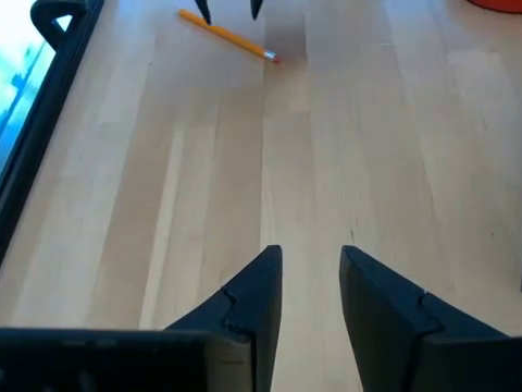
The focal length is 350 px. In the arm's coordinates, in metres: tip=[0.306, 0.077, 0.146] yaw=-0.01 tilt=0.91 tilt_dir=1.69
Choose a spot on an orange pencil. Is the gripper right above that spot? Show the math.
Orange pencil: at (224, 33)
Going straight down, the gripper lands at: (334, 346)
Gap right in the picture ≈ -0.101 m
Gap up in the picture ≈ 0.350 m
Picture right, in the arm's axes = (cos(yaw), sin(yaw)) = (cos(-0.01), sin(-0.01)) = (1.000, -0.010)
Picture up, in the arm's axes = (-sin(yaw), cos(yaw)) = (0.010, 1.000)
Move = gap right · picture right + gap up · picture up = -0.101 · (1.000, -0.010) + 0.350 · (0.010, 1.000) = (-0.098, 0.351) m
Goal = tip + move = (0.306, 0.077) + (-0.098, 0.351) = (0.208, 0.428) m
Length of the move = √((-0.098)² + 0.351²) = 0.364 m
Lined up (within 0.02 m)? 0.364 ≥ 0.02, so no
